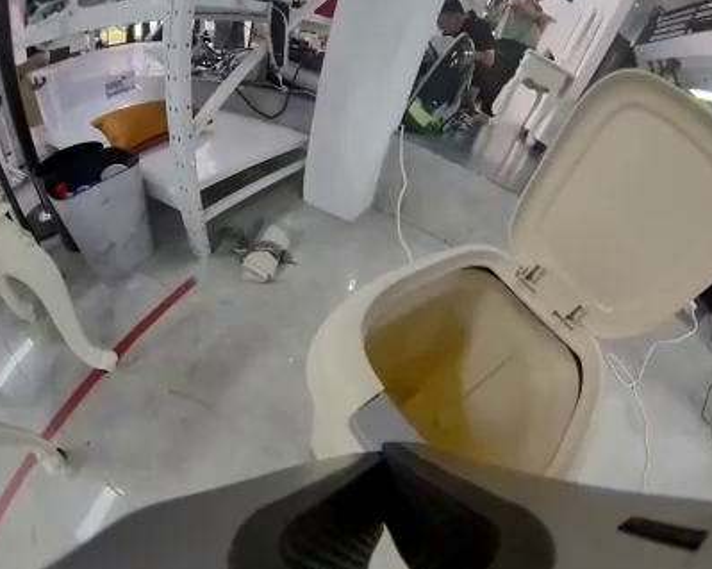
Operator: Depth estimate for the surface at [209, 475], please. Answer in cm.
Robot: 35.5 centimeters
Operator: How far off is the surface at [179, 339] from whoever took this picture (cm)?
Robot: 50.3 centimeters
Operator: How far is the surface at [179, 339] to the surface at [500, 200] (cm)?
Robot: 96.2 centimeters
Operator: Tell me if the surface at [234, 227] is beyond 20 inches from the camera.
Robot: yep
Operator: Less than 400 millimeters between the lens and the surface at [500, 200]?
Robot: nope
